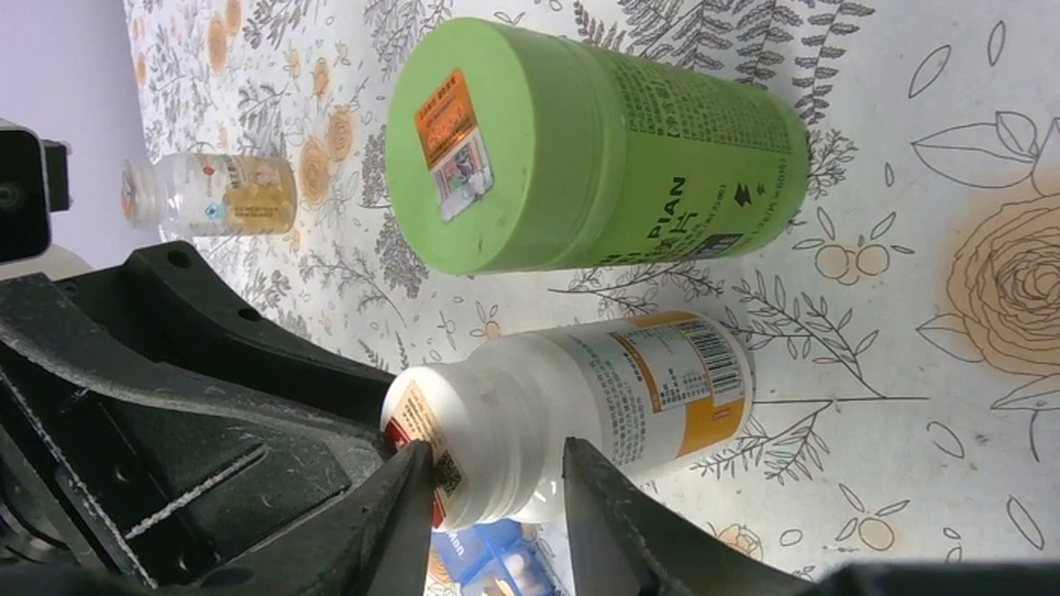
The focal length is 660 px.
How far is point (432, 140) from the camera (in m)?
0.135
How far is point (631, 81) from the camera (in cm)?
13.3
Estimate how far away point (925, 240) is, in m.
0.163
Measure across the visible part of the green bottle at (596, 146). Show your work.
Actual span: about 4.4 cm
Edges: (596, 47), (596, 264)
Span in pixels = 264 - 47 = 217 px
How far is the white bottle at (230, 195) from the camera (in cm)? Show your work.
Actual span: about 9.8 cm
Edges: (122, 195), (294, 195)
Span in pixels = 294 - 122 = 172 px
Depth = focal length * actual span / span in pixels = 660 * 9.8 / 172 = 37.6 cm
